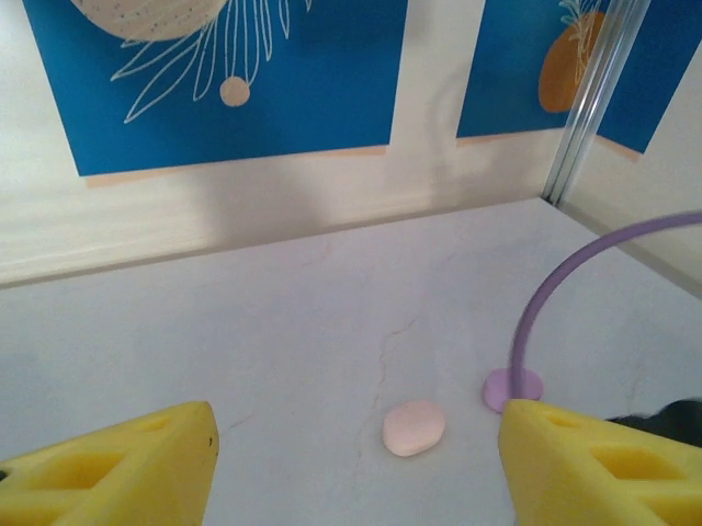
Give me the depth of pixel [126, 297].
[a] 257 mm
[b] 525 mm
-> [b] 525 mm
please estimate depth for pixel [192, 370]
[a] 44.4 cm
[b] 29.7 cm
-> [a] 44.4 cm
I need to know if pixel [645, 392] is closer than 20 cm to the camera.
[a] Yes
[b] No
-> [b] No
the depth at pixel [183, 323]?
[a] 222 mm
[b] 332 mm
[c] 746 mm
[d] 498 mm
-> [d] 498 mm
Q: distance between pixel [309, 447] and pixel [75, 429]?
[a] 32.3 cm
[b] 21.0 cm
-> [b] 21.0 cm
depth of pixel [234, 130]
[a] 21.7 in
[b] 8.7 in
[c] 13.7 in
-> [a] 21.7 in
